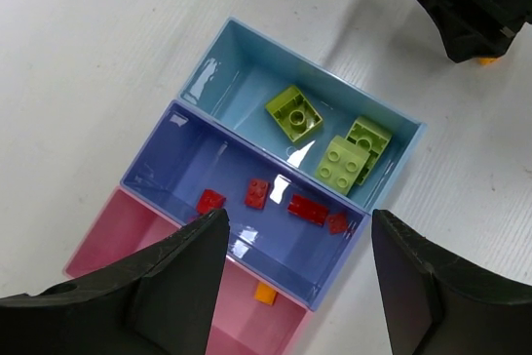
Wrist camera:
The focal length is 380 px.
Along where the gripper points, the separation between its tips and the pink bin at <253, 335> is 1.6 cm.
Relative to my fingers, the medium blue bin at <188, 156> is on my left.
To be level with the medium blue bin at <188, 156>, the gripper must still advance 14.5 cm.
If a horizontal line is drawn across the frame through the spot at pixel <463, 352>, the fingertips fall above it.
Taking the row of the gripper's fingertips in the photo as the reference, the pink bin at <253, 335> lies below it.
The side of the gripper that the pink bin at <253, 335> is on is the left.
